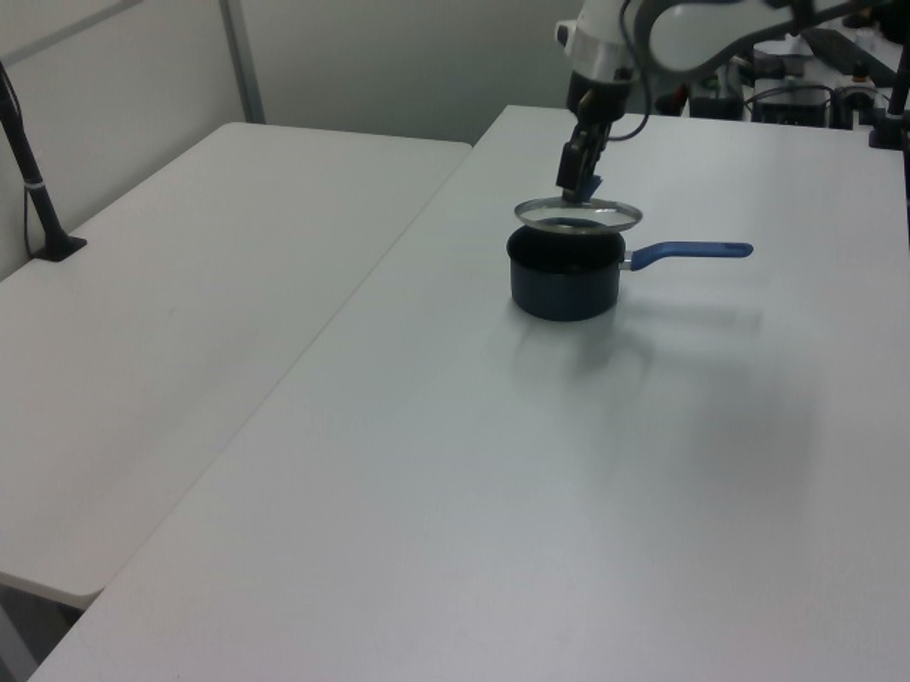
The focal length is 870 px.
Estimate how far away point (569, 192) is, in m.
1.13
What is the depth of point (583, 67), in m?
1.02
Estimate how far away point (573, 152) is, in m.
1.06
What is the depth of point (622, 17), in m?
0.96
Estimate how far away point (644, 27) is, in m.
0.88
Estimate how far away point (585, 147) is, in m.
1.08
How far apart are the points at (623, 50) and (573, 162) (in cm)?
14.6
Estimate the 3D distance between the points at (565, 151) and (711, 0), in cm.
26.3
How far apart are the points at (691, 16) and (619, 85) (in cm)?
19.4
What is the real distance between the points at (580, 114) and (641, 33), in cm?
17.8
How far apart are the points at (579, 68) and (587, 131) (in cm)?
7.9
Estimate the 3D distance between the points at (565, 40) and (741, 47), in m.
0.26
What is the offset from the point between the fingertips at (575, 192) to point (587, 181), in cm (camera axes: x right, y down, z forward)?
1.9, -1.8, 1.2
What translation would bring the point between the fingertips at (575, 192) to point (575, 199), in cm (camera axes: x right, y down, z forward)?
-0.5, 1.5, -3.3
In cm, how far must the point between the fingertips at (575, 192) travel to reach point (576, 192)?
4.1
